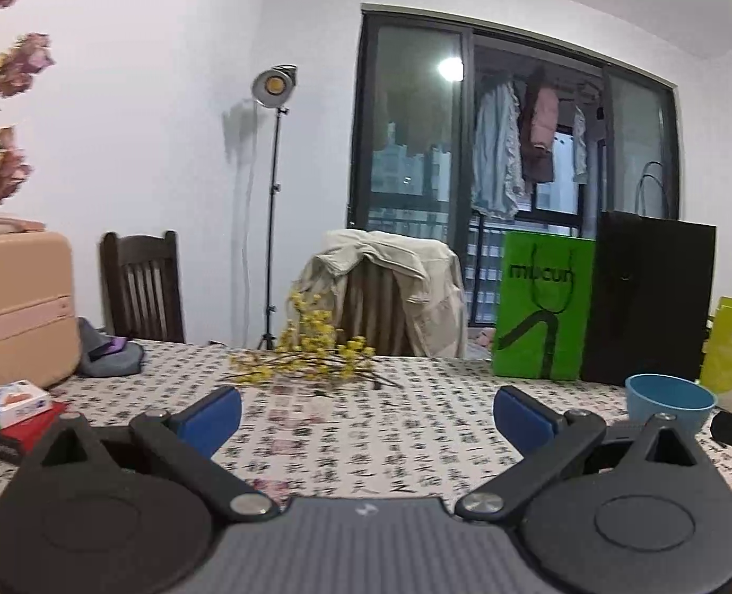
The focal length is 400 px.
Estimate depth: the point at [510, 83]. No need to be exact. Tell me briefly.

Somewhere near 2.6 m.

Is the point at [374, 164] more than 1 m from where the picture was taken? (Y/N)

Y.

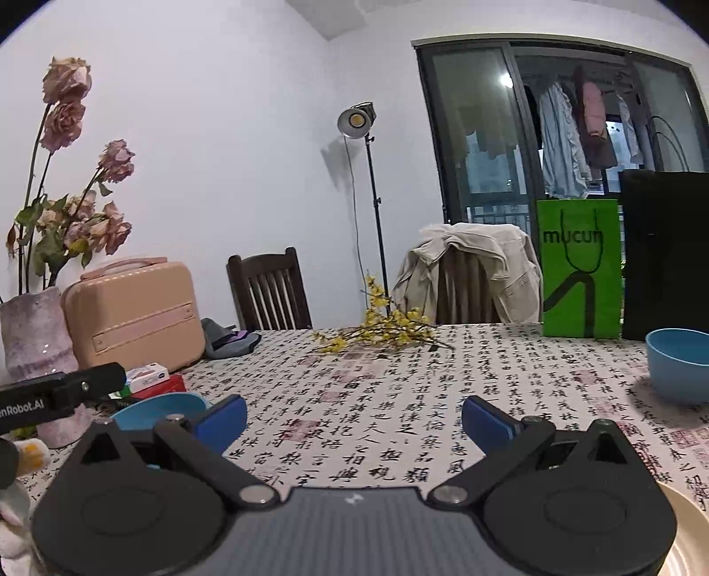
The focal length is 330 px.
Estimate depth: the point at [586, 106]. No need to be exact. Tell me briefly.

Somewhere near 1.8 m.

Is the point at [99, 231] more than 0.3 m from where the picture was taken? (Y/N)

Y.

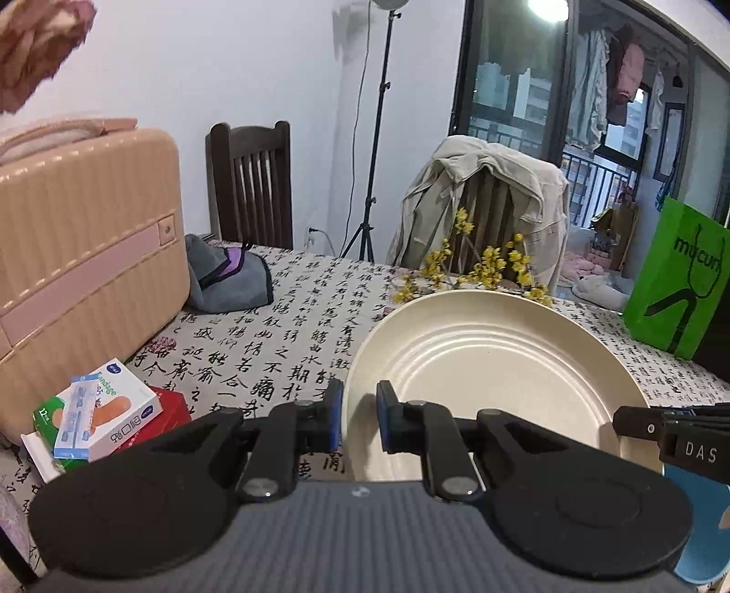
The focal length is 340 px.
Estimate depth: the point at [550, 118]. No need to be exact. Tell me briefly.

Somewhere near 1.6 m.

Is the point at [302, 126] more than 0.5 m from where the picture was taken? (Y/N)

Y.

